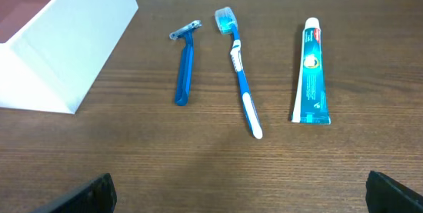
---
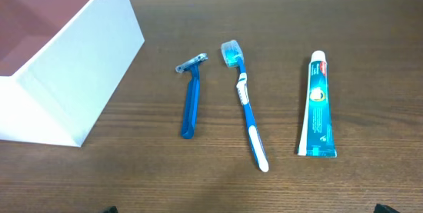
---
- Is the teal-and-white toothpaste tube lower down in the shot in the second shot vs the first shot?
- Yes
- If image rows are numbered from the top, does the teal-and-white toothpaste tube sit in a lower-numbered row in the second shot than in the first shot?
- No
